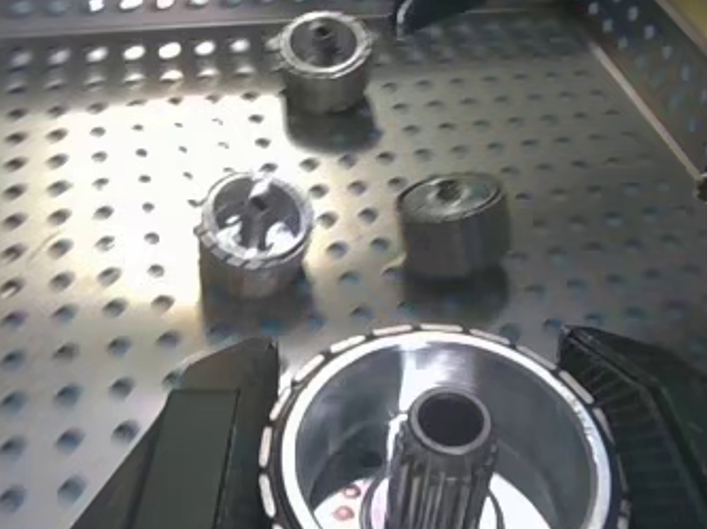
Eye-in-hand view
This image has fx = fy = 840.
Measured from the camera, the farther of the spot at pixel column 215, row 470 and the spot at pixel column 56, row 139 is the spot at pixel column 56, row 139.
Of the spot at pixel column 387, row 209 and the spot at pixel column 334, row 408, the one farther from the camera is the spot at pixel column 387, row 209.
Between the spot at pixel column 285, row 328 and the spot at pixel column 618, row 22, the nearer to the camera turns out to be the spot at pixel column 285, row 328.
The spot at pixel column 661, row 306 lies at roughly twenty-eight centimetres from the camera.
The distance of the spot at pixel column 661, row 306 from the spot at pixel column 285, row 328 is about twelve centimetres.
